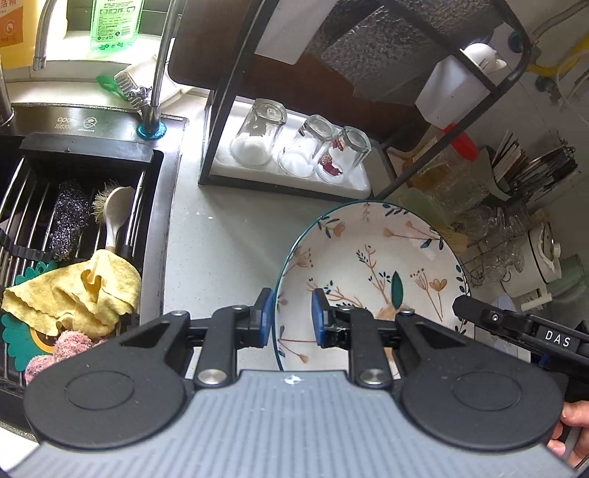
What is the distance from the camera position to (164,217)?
30.4 centimetres

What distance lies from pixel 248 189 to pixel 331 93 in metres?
0.177

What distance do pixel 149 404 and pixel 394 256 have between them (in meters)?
0.214

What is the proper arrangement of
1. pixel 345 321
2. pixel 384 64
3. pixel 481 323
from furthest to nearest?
1. pixel 384 64
2. pixel 481 323
3. pixel 345 321

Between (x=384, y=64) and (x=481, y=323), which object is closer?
(x=481, y=323)

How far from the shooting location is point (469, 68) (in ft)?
0.703

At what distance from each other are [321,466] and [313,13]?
0.255 m

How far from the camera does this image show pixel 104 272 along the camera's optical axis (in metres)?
0.255

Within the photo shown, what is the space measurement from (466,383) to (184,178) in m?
0.359

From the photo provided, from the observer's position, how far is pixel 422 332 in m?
0.087

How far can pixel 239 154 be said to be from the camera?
0.381m

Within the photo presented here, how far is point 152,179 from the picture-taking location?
0.323 metres

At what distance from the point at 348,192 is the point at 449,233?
7.36 inches

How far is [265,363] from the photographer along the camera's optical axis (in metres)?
0.278

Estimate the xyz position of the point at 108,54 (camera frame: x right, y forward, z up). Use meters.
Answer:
(-0.314, 0.314, 0.301)

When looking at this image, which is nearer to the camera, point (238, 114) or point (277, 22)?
point (277, 22)

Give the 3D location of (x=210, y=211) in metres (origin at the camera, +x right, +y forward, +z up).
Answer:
(-0.104, 0.334, 0.024)

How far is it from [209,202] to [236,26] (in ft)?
0.717

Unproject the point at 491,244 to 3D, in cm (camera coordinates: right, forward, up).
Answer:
(43.6, 49.2, -3.0)

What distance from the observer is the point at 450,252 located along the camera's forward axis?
22.3cm

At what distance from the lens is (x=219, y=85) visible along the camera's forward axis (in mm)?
292

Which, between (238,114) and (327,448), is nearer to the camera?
(327,448)

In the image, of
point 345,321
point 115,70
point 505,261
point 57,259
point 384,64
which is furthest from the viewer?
point 505,261
